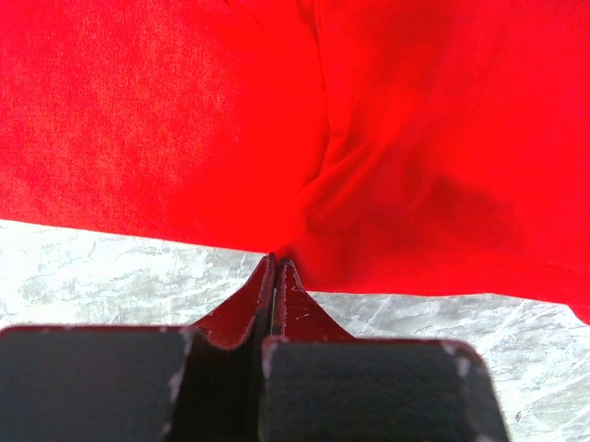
> how much deeper in the frame is the point at (418, 178) than the point at (474, 22)
In centimeters, please. Format: JSON
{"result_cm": 2.2}
> how much deeper in the frame is the point at (354, 308) than the point at (455, 110)
In centimeters, please. Format: JSON
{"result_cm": 6.1}
> how much deeper in the frame is the point at (117, 191) than the point at (83, 73)
In centimeters, please. Format: JSON
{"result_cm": 2.2}
